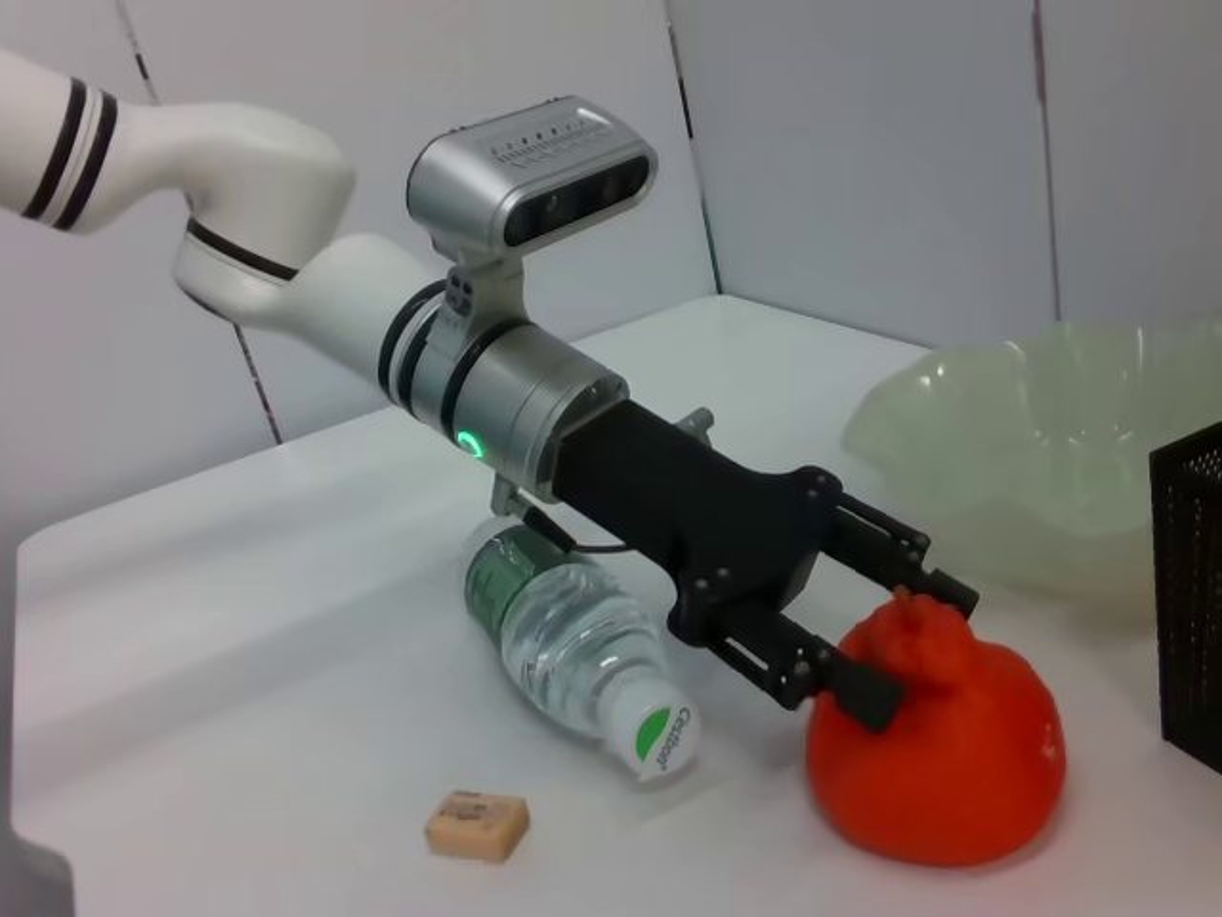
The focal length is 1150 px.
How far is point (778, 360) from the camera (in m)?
0.847
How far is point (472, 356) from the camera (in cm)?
42.2
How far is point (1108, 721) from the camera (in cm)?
41.9
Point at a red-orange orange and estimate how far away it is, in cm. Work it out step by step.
Location: (946, 755)
Edges: (891, 859), (985, 642)
Size in pixels = √((985 − 891)² + (859 − 642)²) = 236 px
Real size ≈ 7.6 cm
Depth = focal length × real size ÷ size in pixels = 1150 × 7.6 ÷ 236 = 37.0 cm
